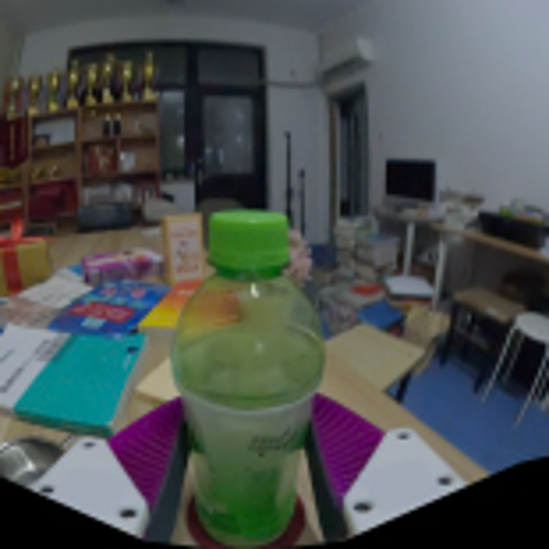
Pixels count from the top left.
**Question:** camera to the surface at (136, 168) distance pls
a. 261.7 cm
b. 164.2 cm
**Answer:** a. 261.7 cm

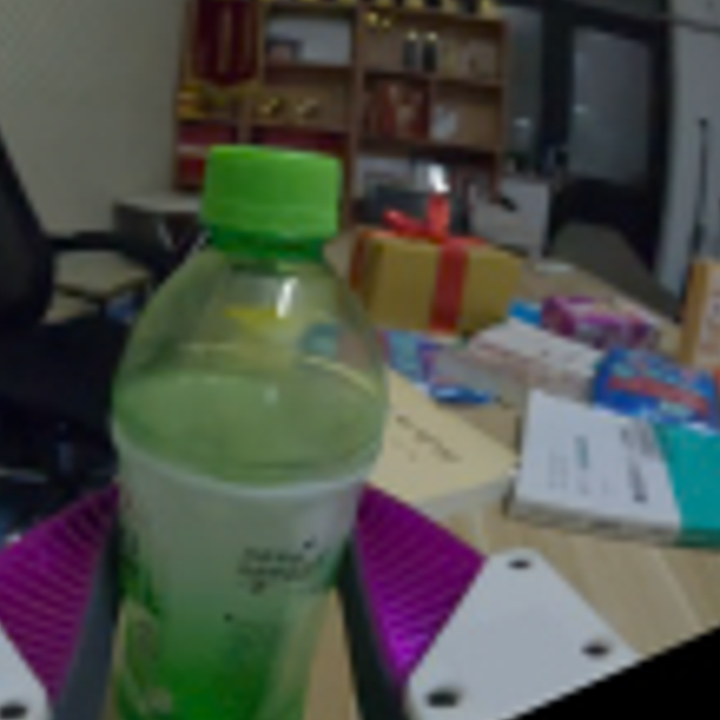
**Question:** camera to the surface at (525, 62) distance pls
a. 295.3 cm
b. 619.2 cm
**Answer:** a. 295.3 cm

